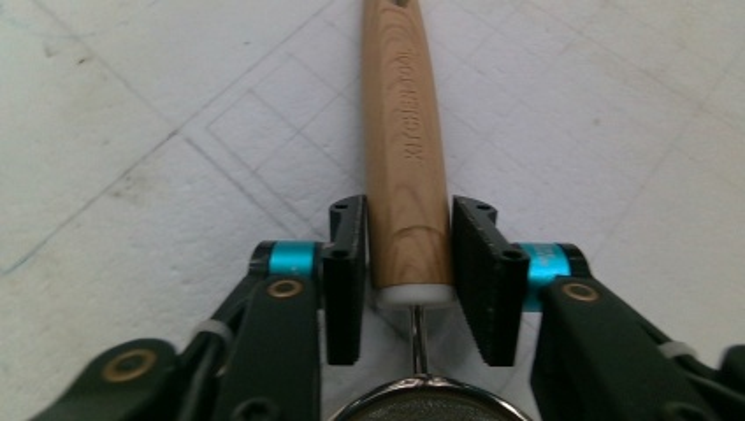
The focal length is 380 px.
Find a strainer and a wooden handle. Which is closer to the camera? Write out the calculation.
Strainer: at (431, 397), depth ~ 7.6 cm
Wooden handle: at (405, 132), depth ~ 9.6 cm
Depths: 7.6 < 9.6
Closer: strainer
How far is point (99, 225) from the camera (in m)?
0.116
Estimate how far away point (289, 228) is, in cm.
11.6
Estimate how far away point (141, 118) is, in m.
0.128
